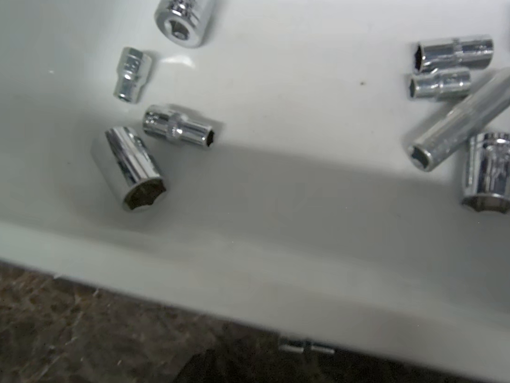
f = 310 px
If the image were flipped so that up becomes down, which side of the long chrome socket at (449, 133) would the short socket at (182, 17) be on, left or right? left
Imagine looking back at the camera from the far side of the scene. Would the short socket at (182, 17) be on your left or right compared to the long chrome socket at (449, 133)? right
